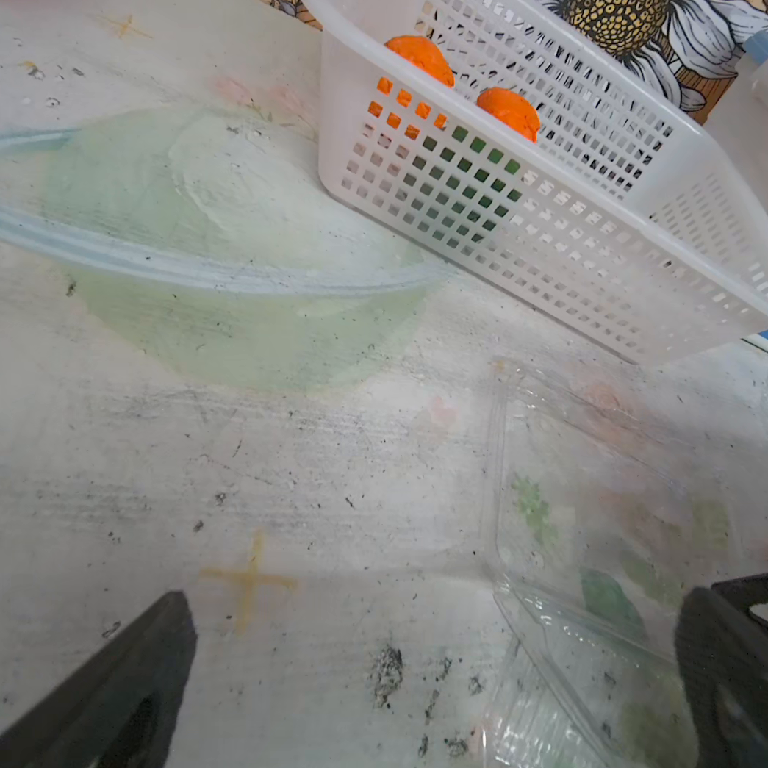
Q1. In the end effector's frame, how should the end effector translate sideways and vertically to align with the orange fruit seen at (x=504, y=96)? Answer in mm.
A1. Aligning the claw with the orange fruit seen at (x=504, y=96) in the gripper frame takes 47 millimeters to the right and 74 millimeters up.

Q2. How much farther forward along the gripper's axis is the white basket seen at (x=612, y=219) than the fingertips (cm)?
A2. About 19.1 centimeters along the axis.

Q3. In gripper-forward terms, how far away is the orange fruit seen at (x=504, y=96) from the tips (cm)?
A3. Around 35.4 centimeters to go.

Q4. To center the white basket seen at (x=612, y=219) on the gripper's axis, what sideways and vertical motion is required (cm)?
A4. To line the gripper up with the white basket seen at (x=612, y=219) in its own frame, it should move 8.7 centimeters to the right and 2.6 centimeters up.

